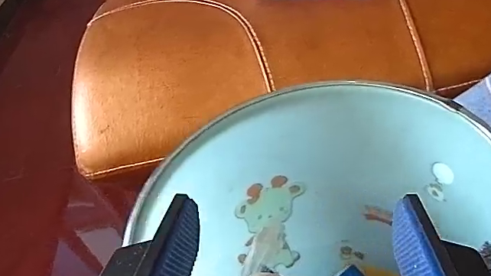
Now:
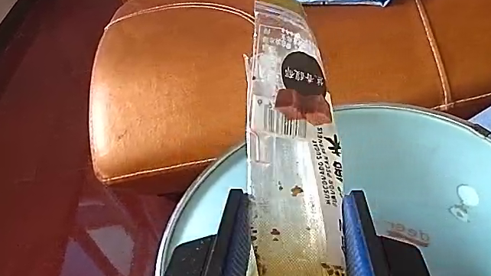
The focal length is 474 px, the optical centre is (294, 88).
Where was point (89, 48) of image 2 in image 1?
[73, 46]
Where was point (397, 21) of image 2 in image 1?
[377, 10]
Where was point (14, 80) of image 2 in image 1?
[0, 81]
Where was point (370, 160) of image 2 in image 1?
[345, 145]
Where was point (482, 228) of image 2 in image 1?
[457, 205]
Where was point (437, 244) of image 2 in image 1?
hidden
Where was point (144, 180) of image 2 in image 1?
[128, 175]
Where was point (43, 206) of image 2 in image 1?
[30, 205]
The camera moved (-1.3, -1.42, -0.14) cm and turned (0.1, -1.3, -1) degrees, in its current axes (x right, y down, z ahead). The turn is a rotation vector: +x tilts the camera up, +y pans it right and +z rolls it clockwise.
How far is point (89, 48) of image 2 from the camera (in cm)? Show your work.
In image 1: (73, 46)
Lens distortion: too large to triangulate
Depth ≈ 171.3 cm
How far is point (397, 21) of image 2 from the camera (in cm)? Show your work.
In image 1: (377, 10)
Lens distortion: small
Corrected for the turn = (377, 10) rotated by (-0.1, 1.3, 1) degrees = (389, 12)
Shift in y = 12 - 21 = -9 px, too small to triangulate
Depth ≈ 78.6 cm
